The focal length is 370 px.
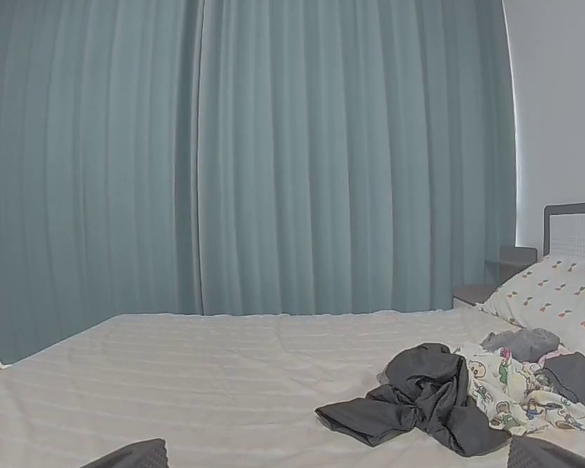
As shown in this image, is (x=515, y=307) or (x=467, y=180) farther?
(x=467, y=180)

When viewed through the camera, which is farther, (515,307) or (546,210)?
(546,210)

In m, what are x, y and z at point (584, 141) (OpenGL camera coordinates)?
(1.145, 0.395, -1.162)

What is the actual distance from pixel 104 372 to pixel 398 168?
1529 mm

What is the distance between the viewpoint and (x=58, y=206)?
1.894m

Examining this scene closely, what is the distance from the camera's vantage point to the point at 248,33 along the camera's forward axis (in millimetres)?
1807

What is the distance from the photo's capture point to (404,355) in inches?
27.65

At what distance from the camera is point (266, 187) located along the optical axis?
1807 millimetres

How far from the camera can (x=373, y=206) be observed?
1.781 m

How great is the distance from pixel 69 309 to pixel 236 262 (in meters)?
1.039

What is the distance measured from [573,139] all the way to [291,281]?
144.5cm

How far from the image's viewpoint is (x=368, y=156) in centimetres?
177.8

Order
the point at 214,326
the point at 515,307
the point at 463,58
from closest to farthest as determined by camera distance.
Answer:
the point at 515,307 < the point at 214,326 < the point at 463,58

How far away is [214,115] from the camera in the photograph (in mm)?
1816

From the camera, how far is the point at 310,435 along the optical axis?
57.5cm

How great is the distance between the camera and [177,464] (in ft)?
1.630

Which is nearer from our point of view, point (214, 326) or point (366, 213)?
point (214, 326)

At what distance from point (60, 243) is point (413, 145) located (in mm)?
1979

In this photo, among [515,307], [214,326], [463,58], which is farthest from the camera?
[463,58]

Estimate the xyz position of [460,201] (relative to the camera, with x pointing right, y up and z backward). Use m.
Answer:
(0.880, 0.184, -1.798)

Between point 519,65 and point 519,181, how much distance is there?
630mm

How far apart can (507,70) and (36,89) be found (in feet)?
8.865

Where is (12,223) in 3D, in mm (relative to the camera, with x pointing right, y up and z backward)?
(-1686, 87, -1923)
